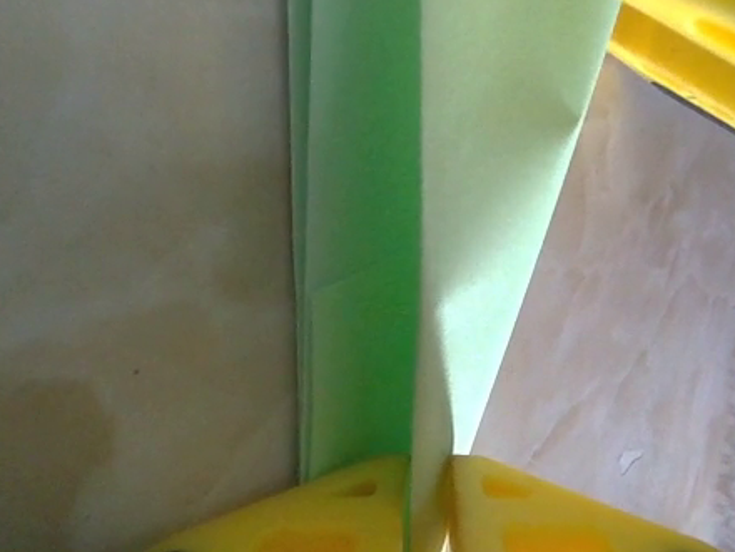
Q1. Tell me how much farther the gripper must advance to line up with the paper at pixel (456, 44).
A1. 1.4 cm

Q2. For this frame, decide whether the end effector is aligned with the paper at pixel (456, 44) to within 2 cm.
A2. nope

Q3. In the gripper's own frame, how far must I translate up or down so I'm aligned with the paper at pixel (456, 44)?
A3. up by 5.9 cm

